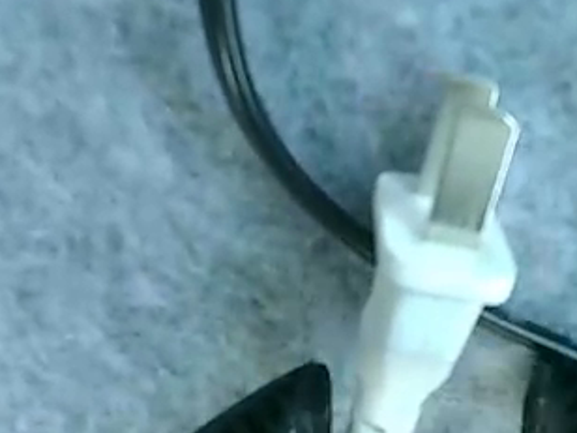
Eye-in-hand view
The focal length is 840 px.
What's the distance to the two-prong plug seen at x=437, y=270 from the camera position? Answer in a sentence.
The depth is 9.0 centimetres.
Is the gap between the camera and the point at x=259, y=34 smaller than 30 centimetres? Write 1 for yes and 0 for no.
1
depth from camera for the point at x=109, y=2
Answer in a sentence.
That's 10.2 centimetres.
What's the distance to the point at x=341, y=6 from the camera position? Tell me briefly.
Somewhere near 9.8 centimetres.
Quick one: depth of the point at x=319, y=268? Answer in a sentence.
The camera is 11.3 centimetres from the point at x=319, y=268.
